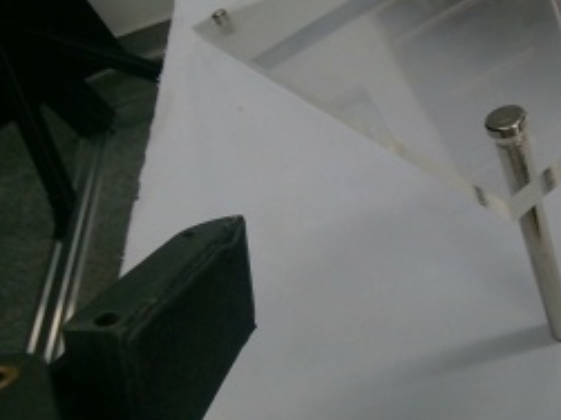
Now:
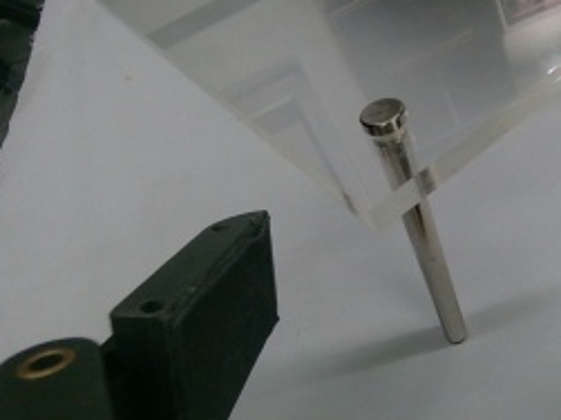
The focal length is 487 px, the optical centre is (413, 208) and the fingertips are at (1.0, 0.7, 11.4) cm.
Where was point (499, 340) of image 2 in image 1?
out of view
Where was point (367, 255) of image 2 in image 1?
[472, 258]
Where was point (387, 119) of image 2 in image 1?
[510, 124]
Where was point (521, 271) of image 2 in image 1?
out of view
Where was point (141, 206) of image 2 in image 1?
[261, 220]
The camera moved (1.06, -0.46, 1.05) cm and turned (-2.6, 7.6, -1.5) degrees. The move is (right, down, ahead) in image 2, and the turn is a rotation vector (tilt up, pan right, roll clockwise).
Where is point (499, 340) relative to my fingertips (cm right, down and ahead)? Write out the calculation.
Same point in image 1: out of view, so can't triangulate
Estimated depth ~ 12.7 cm
Right of the camera = (x - centre x) * depth / focal length = (499 - 413) * 12.7 / 487 = 2.2 cm
Down from the camera = (y - centre y) * depth / focal length = (340 - 208) * 12.7 / 487 = 3.4 cm
Offset = (right, down, depth) - fingertips = (2.2, 3.4, 12.7) - (1.0, 0.7, 11.4) = (1.2, 2.7, 1.3) cm
Between the fingers? no
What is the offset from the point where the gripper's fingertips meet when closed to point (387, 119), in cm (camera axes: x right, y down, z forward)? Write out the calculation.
Same point in image 1: (510, 124)
Lens distortion: small
Without the rotation = (510, 124) rotated by (2.6, -7.6, 1.5) degrees = (447, 104)
Parallax in x = 447 - 387 = 60 px
Pixels from centre = 447 - 413 = 34 px
Depth = (focal length * move right - pixels from centre * move ahead) / parallax = (487 * 1.06 - 34 * 1.05) / 60 = (516.22 - 35.7) / 60 = 480.52 / 60 = 8.0 cm
Right of the camera = (x - centre x) * depth / focal length = (387 - 413) * 8.0 / 487 = -0.4 cm
Down from the camera = (y - centre y) * depth / focal length = (119 - 208) * 8.0 / 487 = -1.5 cm
Offset = (right, down, depth) - fingertips = (-0.4, -1.5, 8.0) - (1.0, 0.7, 11.4) = (-1.4, -2.2, -3.4) cm
Between the fingers? no
